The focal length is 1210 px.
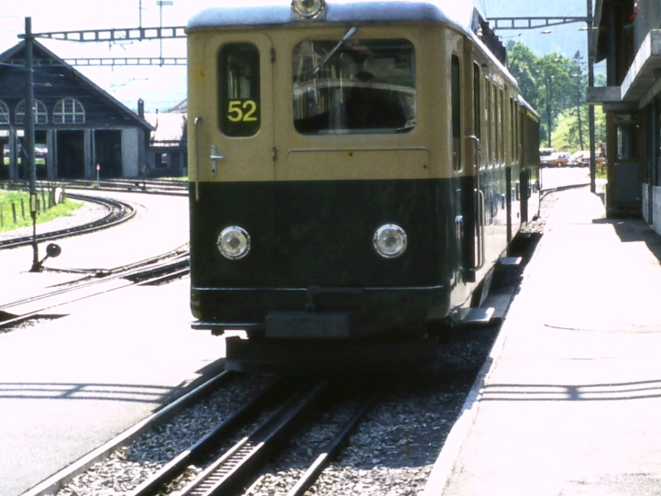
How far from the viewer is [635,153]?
34.4 m

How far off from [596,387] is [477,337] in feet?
10.2

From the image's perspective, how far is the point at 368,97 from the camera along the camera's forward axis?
8.61 meters

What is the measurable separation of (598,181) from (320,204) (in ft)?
191

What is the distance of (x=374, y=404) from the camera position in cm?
901

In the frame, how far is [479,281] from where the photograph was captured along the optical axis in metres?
10.6

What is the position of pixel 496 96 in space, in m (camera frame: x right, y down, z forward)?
(1.65, -1.50, 12.03)

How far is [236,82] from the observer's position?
8.81 m

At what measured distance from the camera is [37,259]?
20393 mm

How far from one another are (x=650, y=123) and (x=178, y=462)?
21.1 meters

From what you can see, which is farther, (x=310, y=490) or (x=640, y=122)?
(x=640, y=122)

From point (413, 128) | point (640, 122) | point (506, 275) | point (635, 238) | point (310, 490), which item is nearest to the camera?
point (310, 490)

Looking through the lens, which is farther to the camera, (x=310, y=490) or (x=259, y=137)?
(x=259, y=137)

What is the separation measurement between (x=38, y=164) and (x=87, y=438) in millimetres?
69007

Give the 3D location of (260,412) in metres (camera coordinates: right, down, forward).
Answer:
(-0.51, 1.20, 8.90)

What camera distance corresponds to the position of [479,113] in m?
10.2

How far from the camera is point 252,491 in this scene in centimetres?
682

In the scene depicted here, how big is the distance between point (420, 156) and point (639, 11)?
14.6 meters

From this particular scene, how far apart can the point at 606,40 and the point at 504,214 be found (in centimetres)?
2532

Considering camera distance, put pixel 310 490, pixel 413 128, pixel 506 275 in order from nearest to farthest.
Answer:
1. pixel 310 490
2. pixel 413 128
3. pixel 506 275

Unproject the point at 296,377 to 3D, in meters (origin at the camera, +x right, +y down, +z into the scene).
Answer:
(-0.28, 1.06, 9.94)

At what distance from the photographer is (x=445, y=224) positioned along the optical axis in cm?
865
